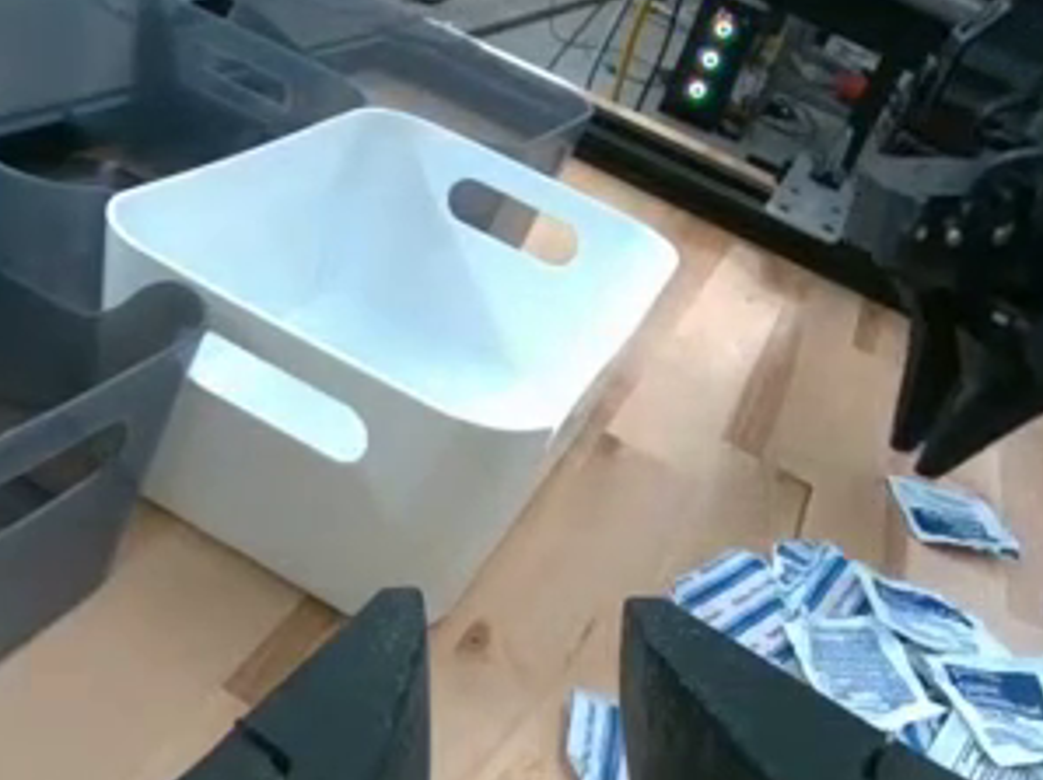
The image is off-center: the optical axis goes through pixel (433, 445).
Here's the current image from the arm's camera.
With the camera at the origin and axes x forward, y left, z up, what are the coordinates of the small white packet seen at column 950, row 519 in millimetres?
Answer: [525, -241, -40]
